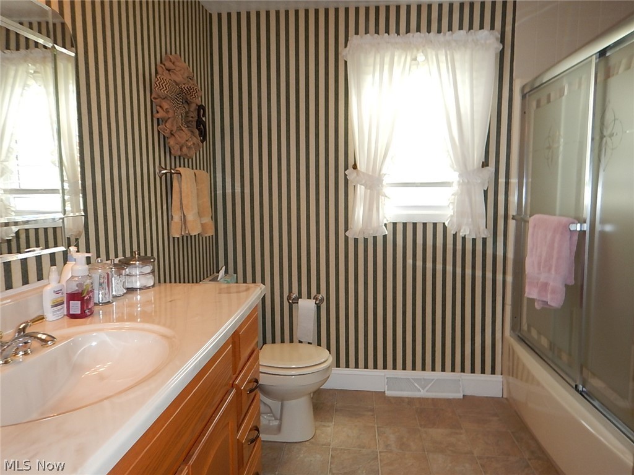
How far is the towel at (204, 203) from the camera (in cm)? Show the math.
Opposite edges: (201, 170), (207, 236)
Actual size ≈ 35.2 cm
Apparent size = √((207 - 201)² + (236 - 170)²) = 66 px
Focal length ≈ 440 px
Depth = focal length · actual size / apparent size = 440 · 35.2 / 66 = 234.7 cm
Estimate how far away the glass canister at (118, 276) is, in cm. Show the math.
Opposite edges: (115, 259), (115, 297)
Actual size ≈ 12.8 cm
Apparent size = 297 - 259 = 38 px
Depth = focal length · actual size / apparent size = 440 · 12.8 / 38 = 148.2 cm
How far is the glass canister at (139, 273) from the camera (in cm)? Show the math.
Opposite edges: (136, 251), (136, 290)
Actual size ≈ 14.3 cm
Apparent size = 290 - 251 = 39 px
Depth = focal length · actual size / apparent size = 440 · 14.3 / 39 = 161.3 cm
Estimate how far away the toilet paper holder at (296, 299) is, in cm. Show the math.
Opposite edges: (286, 298), (324, 300)
Actual size ≈ 24.1 cm
Apparent size = √((324 - 286)² + (300 - 298)²) = 38 px
Depth = focal length · actual size / apparent size = 440 · 24.1 / 38 = 279.1 cm
